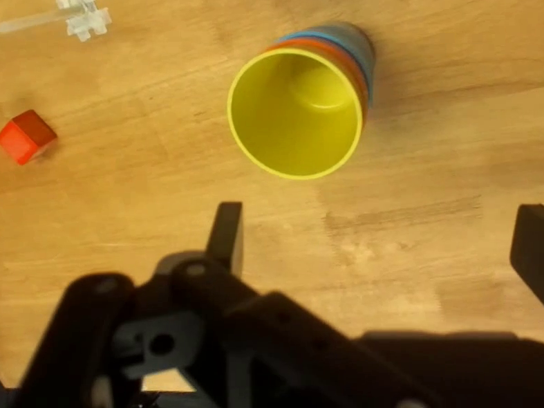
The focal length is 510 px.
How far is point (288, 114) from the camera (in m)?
0.350
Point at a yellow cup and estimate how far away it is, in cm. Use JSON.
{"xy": [293, 101], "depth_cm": 36.3}
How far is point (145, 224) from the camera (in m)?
0.526
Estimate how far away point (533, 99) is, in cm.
36.0
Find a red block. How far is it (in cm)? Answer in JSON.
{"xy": [25, 135], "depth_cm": 48.3}
